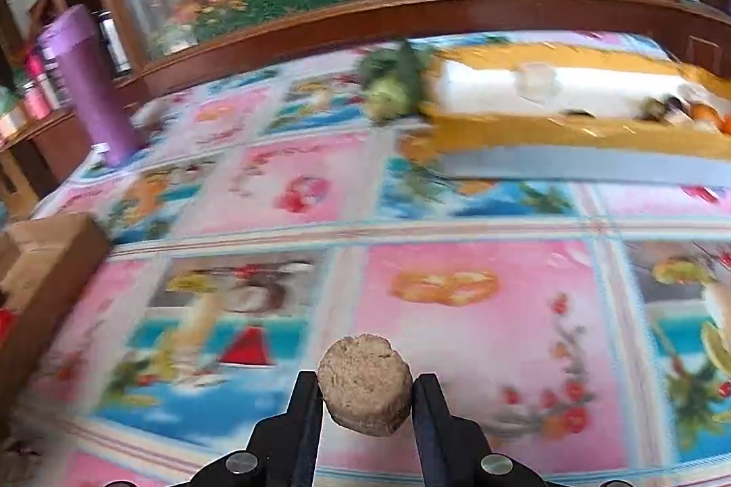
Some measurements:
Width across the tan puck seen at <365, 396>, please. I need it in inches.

1.0

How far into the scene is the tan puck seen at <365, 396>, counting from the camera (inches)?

4.2

